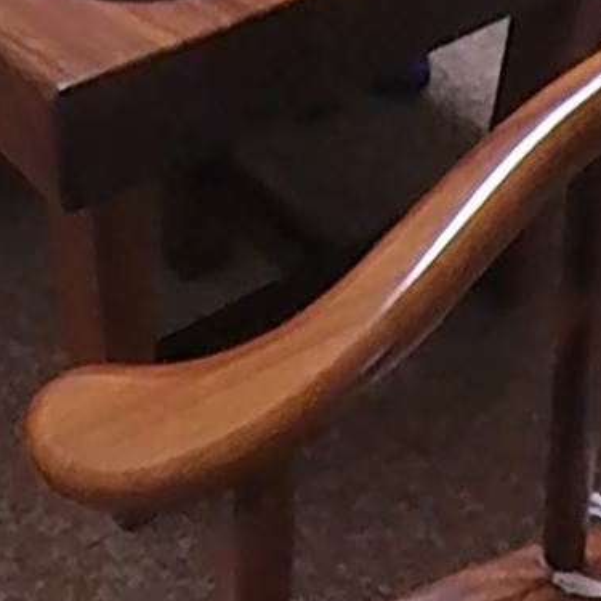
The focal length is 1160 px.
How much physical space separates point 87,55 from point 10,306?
1057 mm

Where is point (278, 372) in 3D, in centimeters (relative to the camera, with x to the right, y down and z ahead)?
(-0.9, 2.9, 47.0)

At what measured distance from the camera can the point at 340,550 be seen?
4.123 feet

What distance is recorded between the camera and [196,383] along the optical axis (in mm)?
473

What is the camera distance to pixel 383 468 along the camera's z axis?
131.6cm

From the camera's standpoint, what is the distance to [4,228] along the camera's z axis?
166.1cm

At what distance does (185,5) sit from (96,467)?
199 millimetres

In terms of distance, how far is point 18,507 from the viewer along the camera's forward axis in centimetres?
130.8

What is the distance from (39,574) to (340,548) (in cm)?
32.6

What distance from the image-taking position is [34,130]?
1.582 feet

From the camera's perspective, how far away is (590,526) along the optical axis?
0.710 metres

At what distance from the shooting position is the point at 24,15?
1.589 ft

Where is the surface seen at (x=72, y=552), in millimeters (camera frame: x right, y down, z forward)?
(-249, 275, 1258)

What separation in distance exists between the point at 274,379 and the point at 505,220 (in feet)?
0.404

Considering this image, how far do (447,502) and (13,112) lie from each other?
92.2 centimetres

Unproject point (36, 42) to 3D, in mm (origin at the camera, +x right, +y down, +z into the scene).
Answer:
(-112, -109, 482)

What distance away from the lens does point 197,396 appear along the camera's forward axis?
0.470 meters
